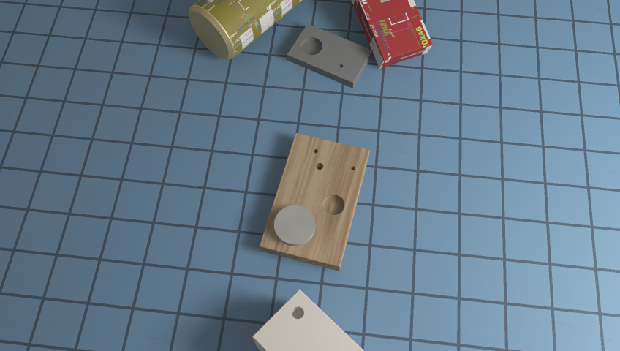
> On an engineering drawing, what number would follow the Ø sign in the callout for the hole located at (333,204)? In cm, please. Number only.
2.0
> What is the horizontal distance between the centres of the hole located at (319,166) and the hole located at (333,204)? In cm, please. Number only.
4.2
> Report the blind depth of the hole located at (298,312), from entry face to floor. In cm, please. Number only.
0.7
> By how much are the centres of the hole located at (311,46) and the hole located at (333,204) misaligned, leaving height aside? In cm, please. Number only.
18.5
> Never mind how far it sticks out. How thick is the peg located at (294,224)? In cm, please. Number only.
3.7
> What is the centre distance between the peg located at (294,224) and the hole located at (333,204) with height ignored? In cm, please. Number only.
4.2
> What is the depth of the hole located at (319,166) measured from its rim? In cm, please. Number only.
1.0
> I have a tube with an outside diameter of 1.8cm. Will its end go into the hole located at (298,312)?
No.
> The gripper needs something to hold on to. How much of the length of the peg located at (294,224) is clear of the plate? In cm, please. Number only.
0.6
